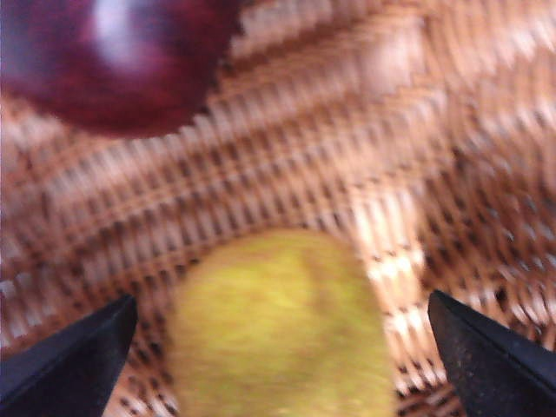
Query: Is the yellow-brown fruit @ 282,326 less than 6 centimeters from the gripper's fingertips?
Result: yep
